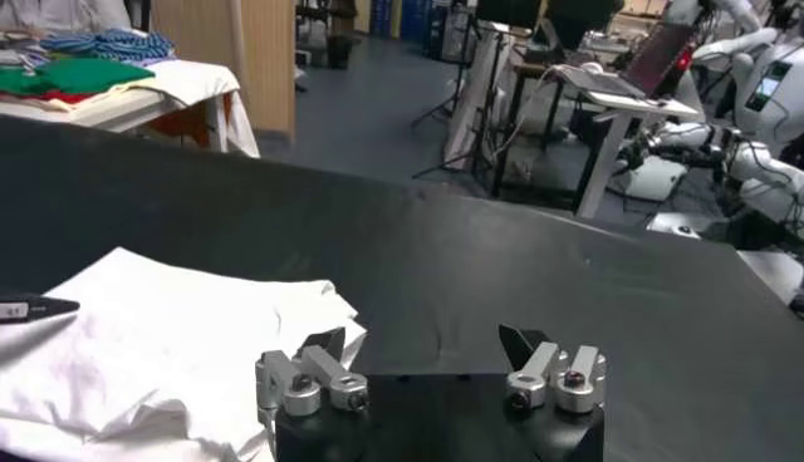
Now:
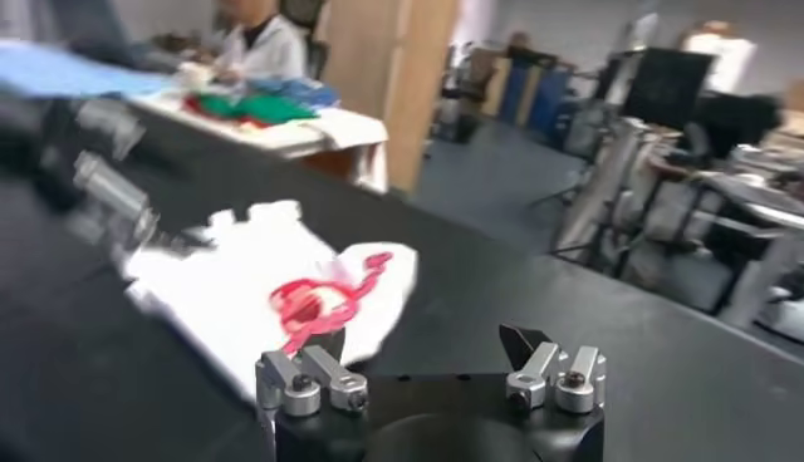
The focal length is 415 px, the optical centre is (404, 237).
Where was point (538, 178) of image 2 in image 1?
[419, 93]
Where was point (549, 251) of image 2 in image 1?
[438, 165]
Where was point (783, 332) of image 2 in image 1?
[633, 195]
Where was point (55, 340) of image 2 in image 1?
out of view
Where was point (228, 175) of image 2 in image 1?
[46, 169]
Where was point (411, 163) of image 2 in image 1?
[286, 101]
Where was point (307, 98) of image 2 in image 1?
[130, 53]
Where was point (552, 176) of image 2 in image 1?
[432, 88]
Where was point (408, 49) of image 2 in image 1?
out of view
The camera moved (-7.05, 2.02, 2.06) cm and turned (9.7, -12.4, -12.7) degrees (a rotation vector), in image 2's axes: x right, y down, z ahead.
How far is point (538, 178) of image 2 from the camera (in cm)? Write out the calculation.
Match in image 1: (419, 93)
Lens distortion: small
Corrected for the turn = (419, 93) rotated by (-9.7, 12.4, 12.7) degrees = (532, 180)
Parallax in x = 532 - 538 = -6 px, too small to triangulate
Estimated depth: about 475.2 cm
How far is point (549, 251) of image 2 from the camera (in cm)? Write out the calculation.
Match in image 1: (438, 165)
Lens distortion: small
Corrected for the turn = (438, 165) rotated by (-9.7, 12.4, 12.7) degrees = (538, 254)
Parallax in x = 538 - 549 = -11 px
Pixels from centre = 538 - 404 = 134 px
Depth = (focal length * move right - pixels from centre * move ahead) / parallax = (415 * (-7.05) - 134 * 2.06) / (-11) = (-2925.75 - 276.04) / (-11) = -3201.79 / (-11) = 291.1 cm
